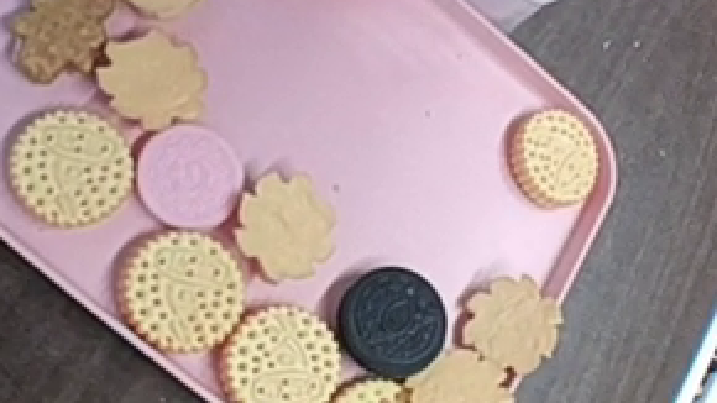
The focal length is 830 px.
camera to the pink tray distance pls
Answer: 0.373 m.
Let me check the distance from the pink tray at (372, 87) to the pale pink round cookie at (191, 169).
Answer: 0.094 m.
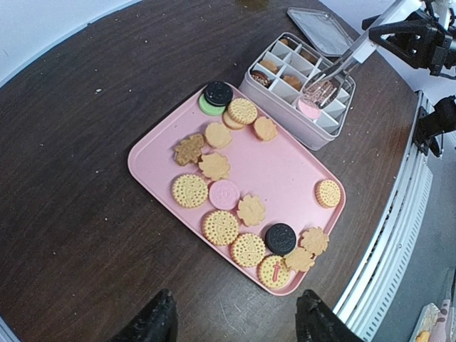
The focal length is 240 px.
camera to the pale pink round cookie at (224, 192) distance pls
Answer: 0.332 m.
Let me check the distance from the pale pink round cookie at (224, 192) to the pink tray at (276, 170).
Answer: 0.094 m.
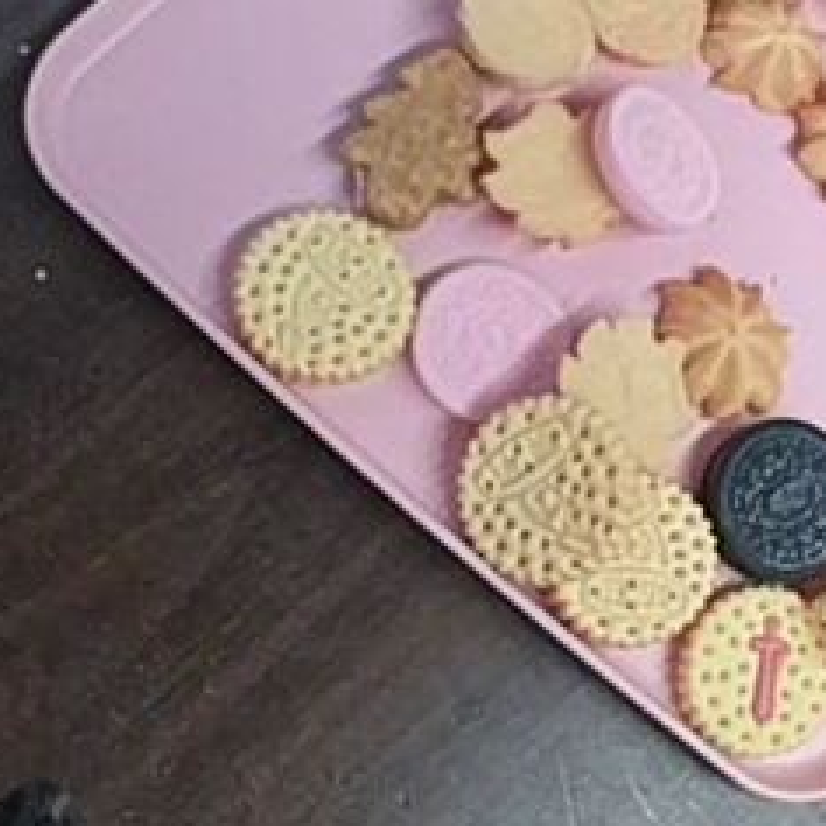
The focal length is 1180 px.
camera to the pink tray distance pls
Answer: 0.322 m.
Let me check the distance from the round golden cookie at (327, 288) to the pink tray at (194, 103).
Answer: 0.068 m.
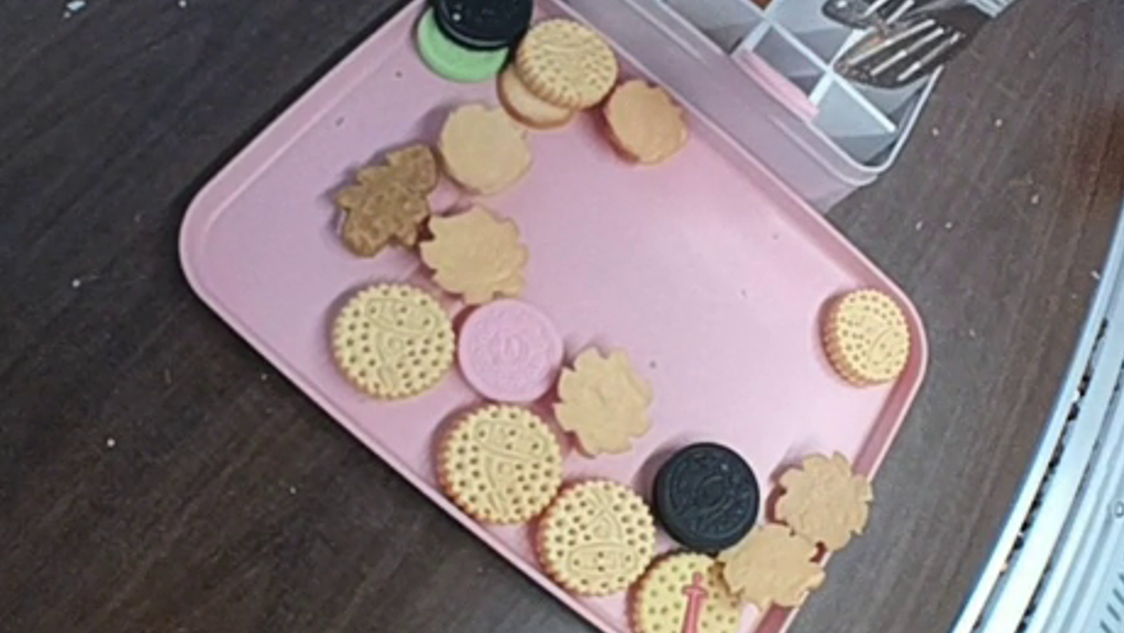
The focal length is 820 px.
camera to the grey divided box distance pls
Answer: 0.372 m.
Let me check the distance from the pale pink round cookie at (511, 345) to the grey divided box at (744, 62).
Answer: 0.172 m.
